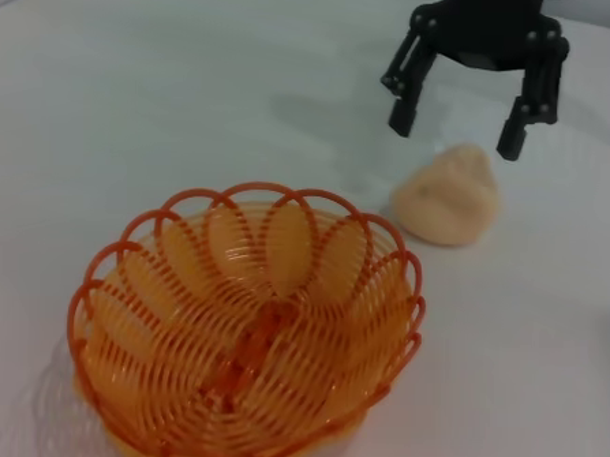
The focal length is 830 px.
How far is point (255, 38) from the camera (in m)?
0.737
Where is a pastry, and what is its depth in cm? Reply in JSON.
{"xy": [448, 199], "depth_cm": 47.6}
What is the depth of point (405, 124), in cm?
50.5
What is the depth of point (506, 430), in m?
0.367
